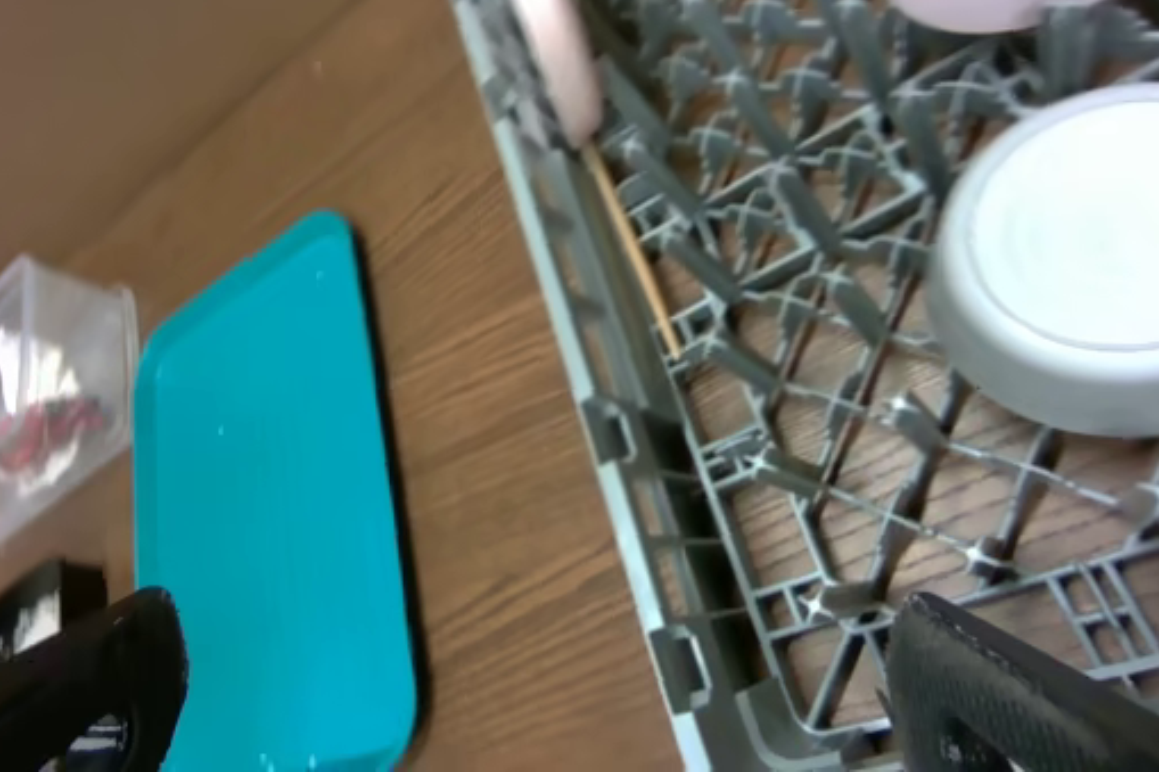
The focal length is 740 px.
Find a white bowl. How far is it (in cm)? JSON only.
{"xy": [1098, 274], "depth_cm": 22.5}
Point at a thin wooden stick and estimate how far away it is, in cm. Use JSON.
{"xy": [613, 210], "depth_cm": 42.1}
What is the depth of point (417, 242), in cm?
54.8
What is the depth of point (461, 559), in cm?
45.7
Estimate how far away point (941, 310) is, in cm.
26.1
